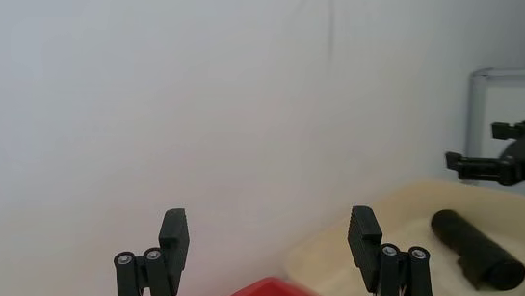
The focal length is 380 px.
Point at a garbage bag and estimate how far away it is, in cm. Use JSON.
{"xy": [477, 251], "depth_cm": 54.7}
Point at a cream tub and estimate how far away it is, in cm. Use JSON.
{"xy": [402, 208], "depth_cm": 70.4}
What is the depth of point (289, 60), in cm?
48.6
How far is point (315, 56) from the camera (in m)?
0.514
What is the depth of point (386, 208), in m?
0.680
